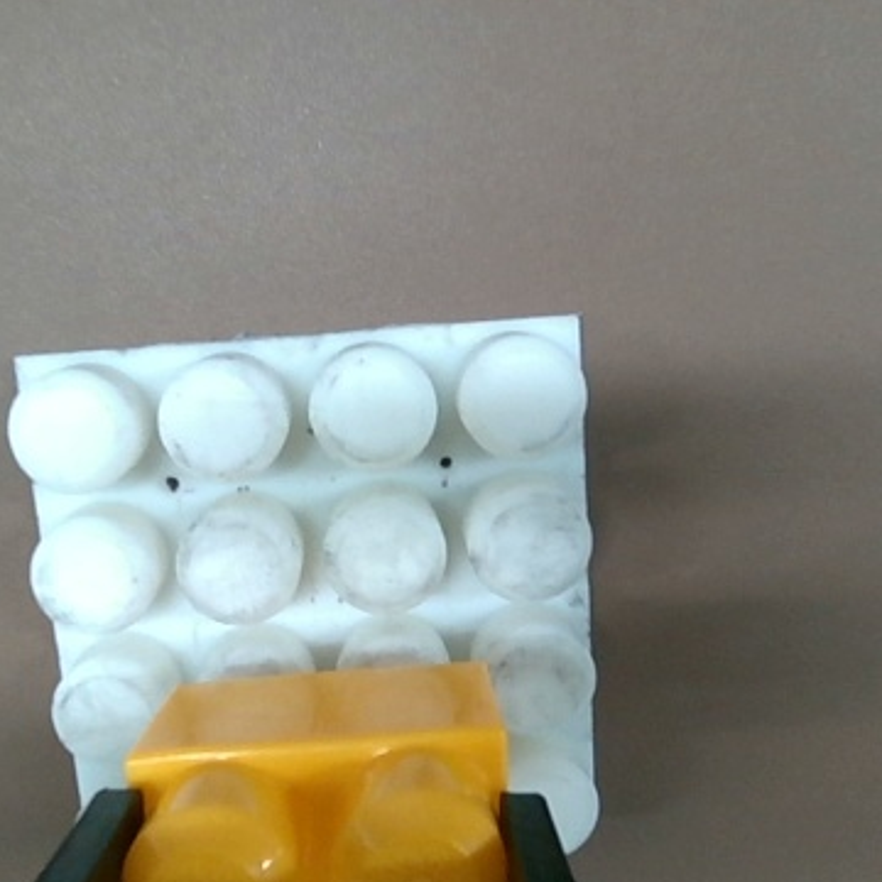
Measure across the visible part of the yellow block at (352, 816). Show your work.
Physical size ≈ 5.4 cm
Edges: (141, 831), (495, 806)
Size in the image = √((495 − 141)² + (831 − 806)²) = 355 px
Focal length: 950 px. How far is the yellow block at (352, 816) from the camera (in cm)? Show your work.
Depth = focal length × physical size ÷ size in the image = 950 × 5.4 ÷ 355 = 14.5 cm
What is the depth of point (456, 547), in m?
0.22
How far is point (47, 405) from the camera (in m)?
0.20
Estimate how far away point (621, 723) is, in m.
0.24
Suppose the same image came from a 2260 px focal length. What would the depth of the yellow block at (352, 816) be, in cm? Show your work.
Depth = focal length × physical size ÷ size in the image = 2260 × 5.4 ÷ 355 = 34.4 cm
